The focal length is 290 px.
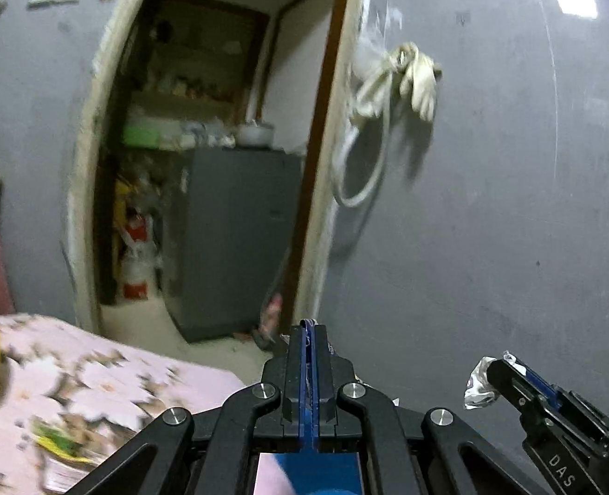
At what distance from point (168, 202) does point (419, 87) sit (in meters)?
1.20

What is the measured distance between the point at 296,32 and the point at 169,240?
1.42 m

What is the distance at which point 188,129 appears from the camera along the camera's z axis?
5.708 ft

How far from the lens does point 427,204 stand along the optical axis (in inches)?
28.25

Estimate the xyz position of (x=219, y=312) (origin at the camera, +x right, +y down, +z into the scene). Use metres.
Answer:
(-0.375, 0.286, 1.203)

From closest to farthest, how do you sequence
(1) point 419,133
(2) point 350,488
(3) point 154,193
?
(2) point 350,488, (1) point 419,133, (3) point 154,193

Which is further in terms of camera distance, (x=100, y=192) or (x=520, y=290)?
(x=100, y=192)

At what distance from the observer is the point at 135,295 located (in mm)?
1396

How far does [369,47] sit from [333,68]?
159 millimetres

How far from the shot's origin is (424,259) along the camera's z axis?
2.368 ft

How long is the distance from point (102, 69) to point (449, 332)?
107.8cm

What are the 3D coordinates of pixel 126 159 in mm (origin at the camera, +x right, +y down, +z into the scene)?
(-1070, -543, 1418)

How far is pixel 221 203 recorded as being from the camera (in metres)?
1.07

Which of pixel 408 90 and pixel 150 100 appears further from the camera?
pixel 150 100

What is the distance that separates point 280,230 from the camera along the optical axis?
1.27 meters

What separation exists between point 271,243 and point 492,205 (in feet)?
2.99

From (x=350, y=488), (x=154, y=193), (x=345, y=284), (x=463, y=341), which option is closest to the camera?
(x=350, y=488)

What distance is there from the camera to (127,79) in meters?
1.07

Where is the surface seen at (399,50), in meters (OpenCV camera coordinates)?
(0.282, -0.592, 0.669)

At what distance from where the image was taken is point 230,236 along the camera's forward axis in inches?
44.57

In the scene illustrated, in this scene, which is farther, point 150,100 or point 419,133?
point 150,100

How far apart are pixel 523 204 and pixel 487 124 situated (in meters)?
0.22

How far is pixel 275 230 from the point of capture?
1253 mm
